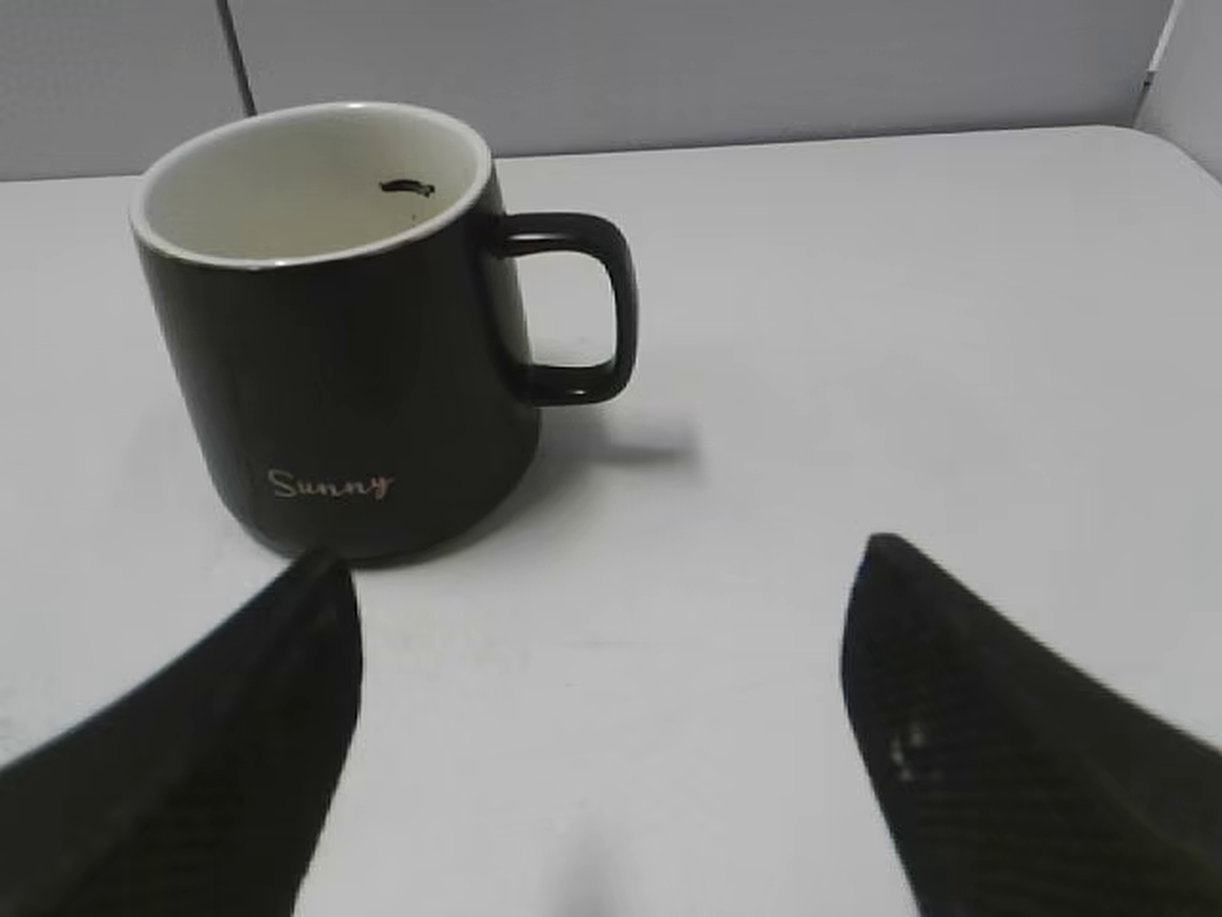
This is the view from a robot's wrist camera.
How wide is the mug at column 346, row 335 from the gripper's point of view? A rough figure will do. 4 inches
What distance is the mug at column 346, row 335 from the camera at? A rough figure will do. 8 inches
